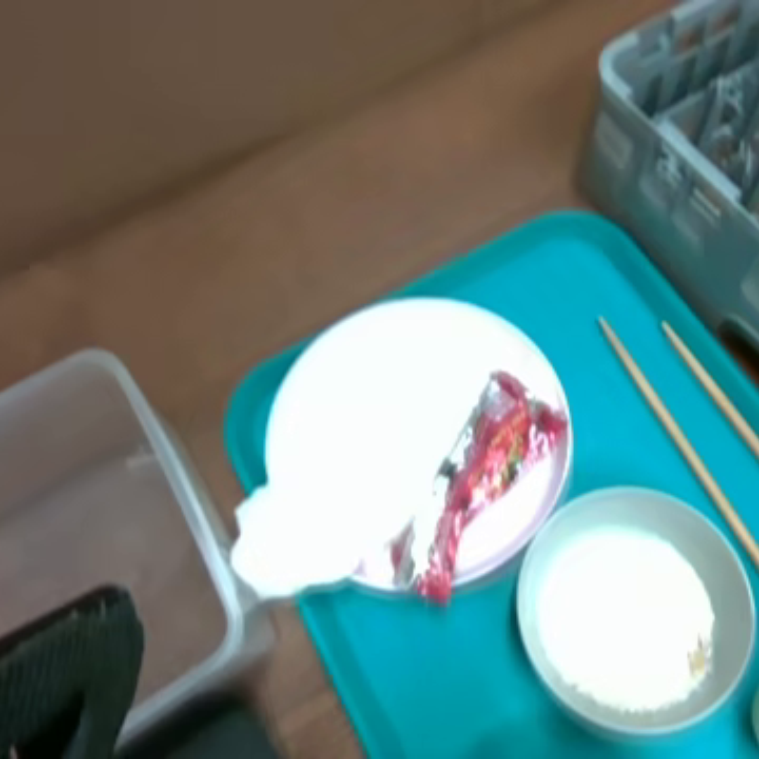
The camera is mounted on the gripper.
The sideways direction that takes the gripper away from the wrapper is left.
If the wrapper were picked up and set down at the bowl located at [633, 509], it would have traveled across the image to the right.
